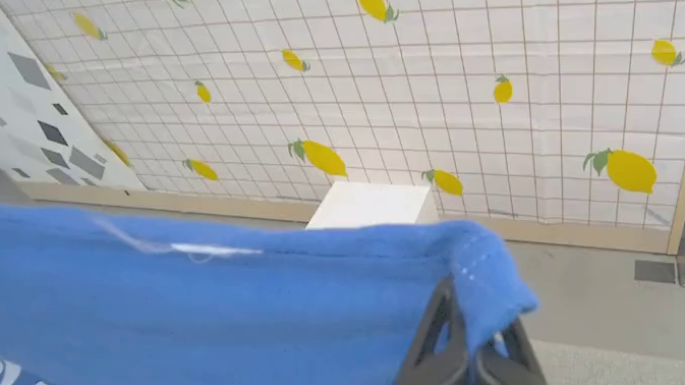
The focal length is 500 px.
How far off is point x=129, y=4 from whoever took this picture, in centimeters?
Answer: 97.9
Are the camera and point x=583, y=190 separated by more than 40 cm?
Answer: Yep.
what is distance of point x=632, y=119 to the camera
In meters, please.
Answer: 0.698
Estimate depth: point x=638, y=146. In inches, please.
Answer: 28.3
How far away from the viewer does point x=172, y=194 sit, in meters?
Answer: 1.378
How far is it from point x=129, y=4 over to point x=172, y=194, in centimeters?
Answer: 51.7
